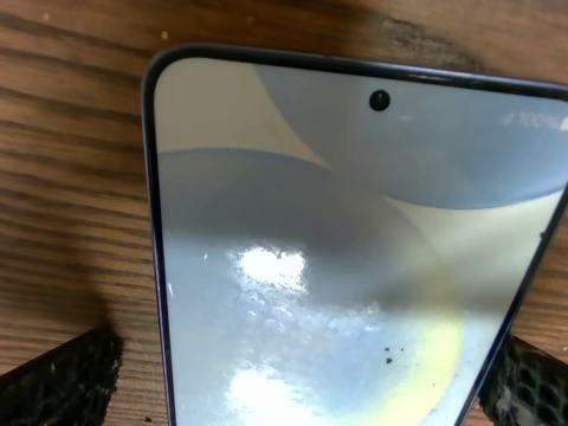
**Question:** Estimate, in the real 3D scene, the distance from the surface at (x=123, y=98) to the surface at (x=310, y=243). [centimeters] A rough figure will do.
**Answer:** approximately 4 centimetres

**Question:** Not the pixel distance, the real one: how far is the surface at (x=334, y=315) from the surface at (x=7, y=347)? [centimeters] A rough figure will do.
**Answer:** approximately 8 centimetres

**Question:** Guess how far the surface at (x=70, y=276) is from the lens. [centimeters] A rough figure will do.
**Answer:** approximately 9 centimetres

**Question:** Tell me the distance between the camera and the surface at (x=69, y=89). [centimeters] A rough figure will do.
**Answer:** approximately 7 centimetres

**Question:** Depth reading at the surface at (x=310, y=243)? [centimeters] A rough figure will do.
**Answer:** approximately 8 centimetres

